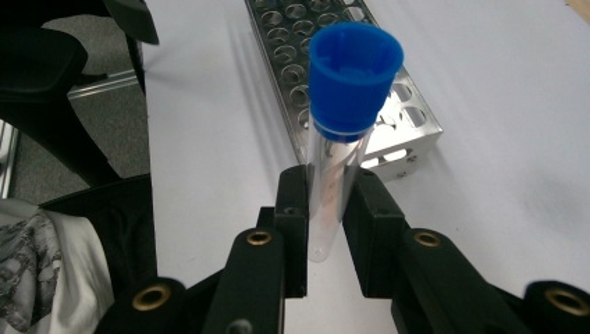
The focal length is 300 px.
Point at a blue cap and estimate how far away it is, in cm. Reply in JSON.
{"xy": [355, 52], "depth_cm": 5.7}
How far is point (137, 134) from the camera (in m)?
1.132
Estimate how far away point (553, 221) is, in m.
0.251
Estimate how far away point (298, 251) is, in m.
0.075
